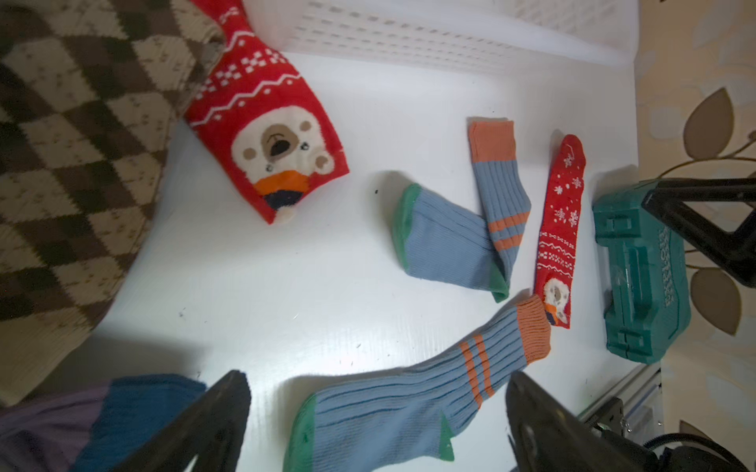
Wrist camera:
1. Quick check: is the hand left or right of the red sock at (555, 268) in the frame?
left
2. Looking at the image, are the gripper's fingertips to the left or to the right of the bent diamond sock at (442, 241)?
left
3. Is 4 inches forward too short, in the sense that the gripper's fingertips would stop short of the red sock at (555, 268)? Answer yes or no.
yes
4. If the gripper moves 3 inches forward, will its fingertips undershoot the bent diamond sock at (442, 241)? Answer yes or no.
yes
